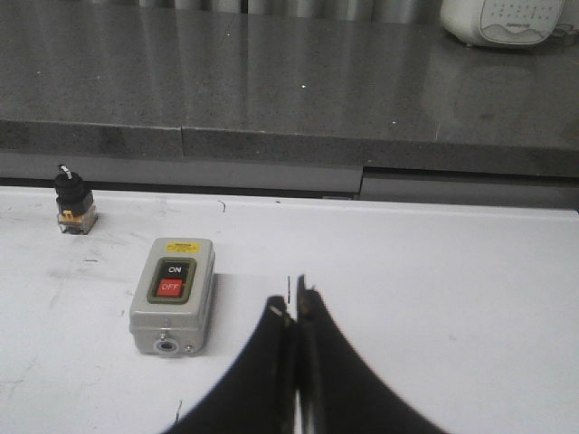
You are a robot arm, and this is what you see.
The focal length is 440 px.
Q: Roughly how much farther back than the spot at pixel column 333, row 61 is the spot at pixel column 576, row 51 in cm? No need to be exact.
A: 14cm.
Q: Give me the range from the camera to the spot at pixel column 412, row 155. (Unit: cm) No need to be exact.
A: 53cm.
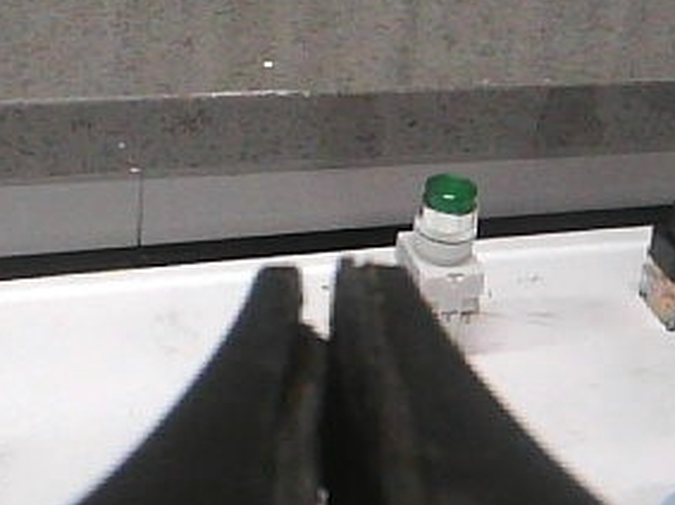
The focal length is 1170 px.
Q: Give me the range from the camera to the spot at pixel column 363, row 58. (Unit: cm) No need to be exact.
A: 59cm.
